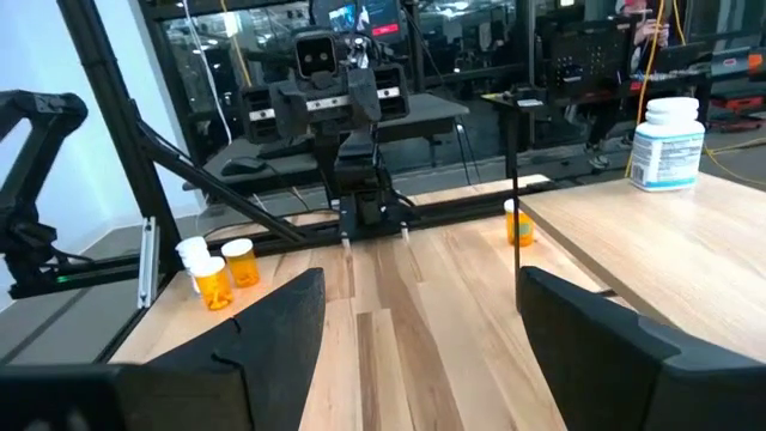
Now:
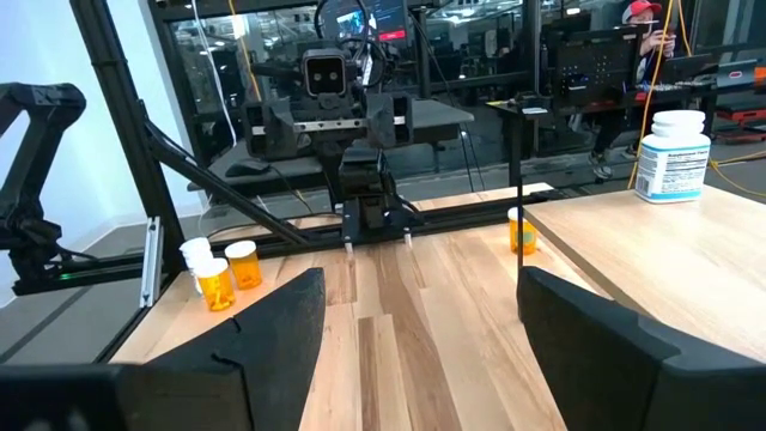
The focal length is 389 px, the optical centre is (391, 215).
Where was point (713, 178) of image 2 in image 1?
[708, 166]
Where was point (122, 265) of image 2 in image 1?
[119, 266]
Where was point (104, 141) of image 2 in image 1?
[98, 143]
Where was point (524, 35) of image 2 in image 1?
[518, 27]
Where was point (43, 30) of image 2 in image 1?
[32, 31]
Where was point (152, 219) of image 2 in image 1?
[147, 219]
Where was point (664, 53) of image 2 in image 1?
[658, 42]
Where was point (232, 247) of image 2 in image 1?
[229, 245]
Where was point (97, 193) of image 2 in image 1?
[93, 195]
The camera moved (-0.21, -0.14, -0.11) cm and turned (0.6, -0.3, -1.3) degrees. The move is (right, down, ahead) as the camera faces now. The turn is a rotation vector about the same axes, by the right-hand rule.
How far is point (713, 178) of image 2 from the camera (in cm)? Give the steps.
In image 1: (708, 166)
Lens distortion: small
Without the rotation = (708, 166) rotated by (-0.6, 0.3, 1.3) degrees = (712, 177)
Parallax in x = 712 − 713 = -1 px, too small to triangulate
Depth ≈ 267.7 cm
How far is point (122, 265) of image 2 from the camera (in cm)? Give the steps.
In image 1: (119, 266)
Lens distortion: small
Without the rotation = (119, 266) rotated by (-0.6, 0.3, 1.3) degrees = (121, 264)
Parallax in x = 121 − 122 = -1 px, too small to triangulate
Depth ≈ 68.2 cm
